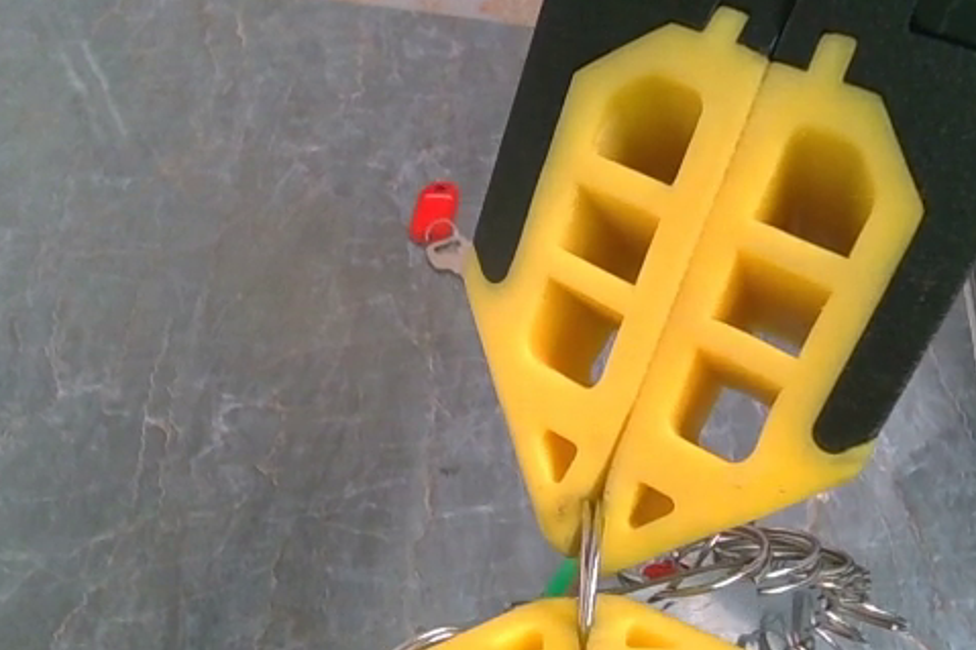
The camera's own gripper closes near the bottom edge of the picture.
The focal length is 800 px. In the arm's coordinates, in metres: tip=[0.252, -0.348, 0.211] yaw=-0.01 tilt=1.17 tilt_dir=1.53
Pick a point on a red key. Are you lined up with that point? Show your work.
Red key: pixel (439, 198)
Spot straight below the gripper: below the image
Offset right in the image ≈ -0.068 m
Offset up in the image ≈ 0.311 m
Image right, in the arm's axes = (cos(yaw), sin(yaw)) = (cos(-0.01), sin(-0.01)) = (1.000, -0.010)
Image up, in the arm's axes = (-sin(yaw), cos(yaw)) = (0.010, 1.000)
Move = offset right × image right + offset up × image up = -0.068 × (1.000, -0.010) + 0.311 × (0.010, 1.000) = (-0.065, 0.312) m
Goal = tip + move = (0.252, -0.348) + (-0.065, 0.312) = (0.187, -0.036) m
Length of the move = √((-0.065)² + 0.312²) = 0.319 m
Lined up (within 0.02 m)? 0.319 ≥ 0.02, so no
